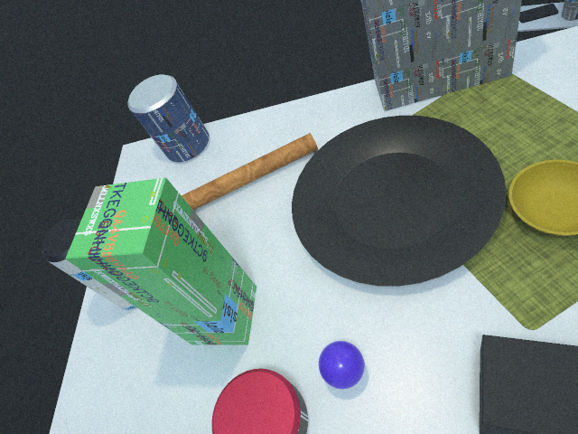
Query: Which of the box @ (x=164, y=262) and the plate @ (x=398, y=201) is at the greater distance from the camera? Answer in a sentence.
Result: Given the box @ (x=164, y=262) and the plate @ (x=398, y=201), the farther one from the lens is the plate.
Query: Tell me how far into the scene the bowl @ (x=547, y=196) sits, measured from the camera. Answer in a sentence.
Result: The camera is separated from the bowl @ (x=547, y=196) by 459 millimeters.
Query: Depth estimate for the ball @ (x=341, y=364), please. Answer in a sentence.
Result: From the viewpoint of this photo, the ball @ (x=341, y=364) is 390 millimeters away.
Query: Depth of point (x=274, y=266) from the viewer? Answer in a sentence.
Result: The estimated depth of point (x=274, y=266) from the camera is 517 millimeters.
